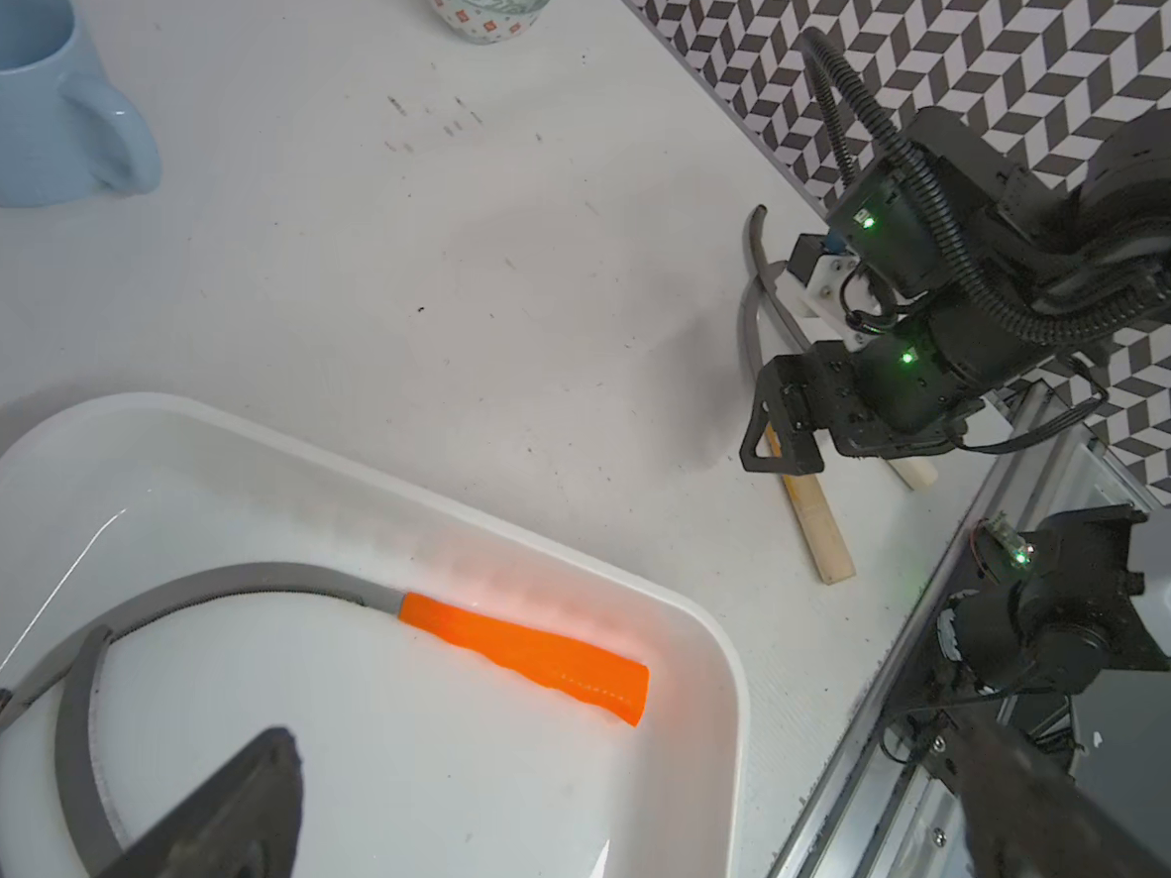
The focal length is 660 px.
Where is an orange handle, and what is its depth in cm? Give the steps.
Pixel: (565, 664)
Edge pixels: (411, 592), (645, 698)
Span in pixels = sqrt((645 - 411)^2 + (698 - 592)^2) = 257 px
True span: about 14.3 cm
Depth = focal length * true span / span in pixels = 660 * 14.3 / 257 = 36.7 cm
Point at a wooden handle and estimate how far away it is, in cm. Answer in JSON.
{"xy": [802, 503], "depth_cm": 48.5}
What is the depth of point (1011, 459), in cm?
60.5
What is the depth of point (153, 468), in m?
0.33
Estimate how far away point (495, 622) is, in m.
0.37
